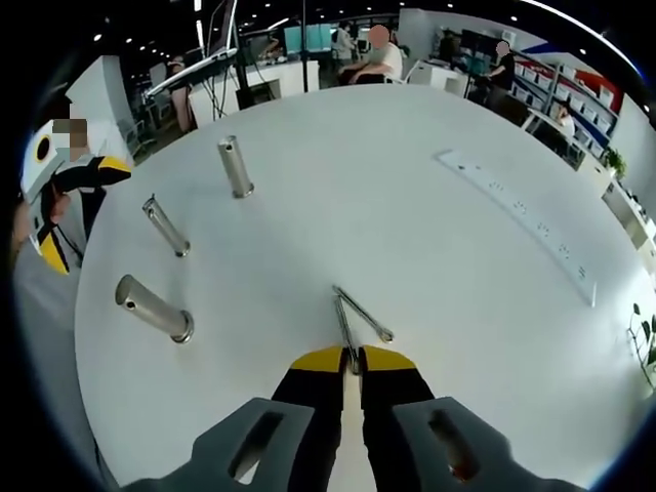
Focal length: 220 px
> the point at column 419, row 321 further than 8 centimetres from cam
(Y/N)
Y
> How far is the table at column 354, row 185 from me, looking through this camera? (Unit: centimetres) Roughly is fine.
22 centimetres, roughly.
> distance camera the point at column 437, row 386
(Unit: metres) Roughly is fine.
It's about 0.11 metres away.
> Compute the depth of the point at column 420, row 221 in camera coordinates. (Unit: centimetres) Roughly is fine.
Somewhere near 19 centimetres.
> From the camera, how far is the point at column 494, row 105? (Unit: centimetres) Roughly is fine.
It's 239 centimetres away.
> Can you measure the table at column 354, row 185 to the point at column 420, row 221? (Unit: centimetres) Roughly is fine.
Best guess: 8 centimetres.
